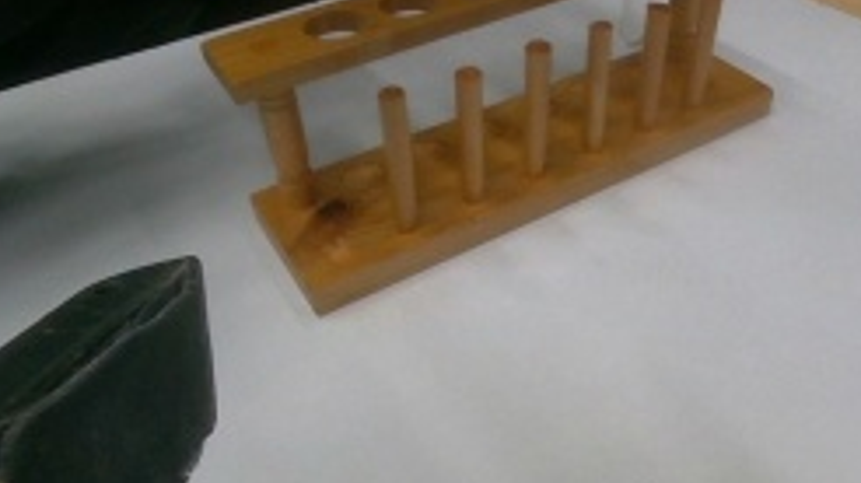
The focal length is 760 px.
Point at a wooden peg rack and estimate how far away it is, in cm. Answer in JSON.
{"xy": [365, 218], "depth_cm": 30.4}
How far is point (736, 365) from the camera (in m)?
0.261
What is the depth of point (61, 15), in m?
0.285
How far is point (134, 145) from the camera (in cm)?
37.4
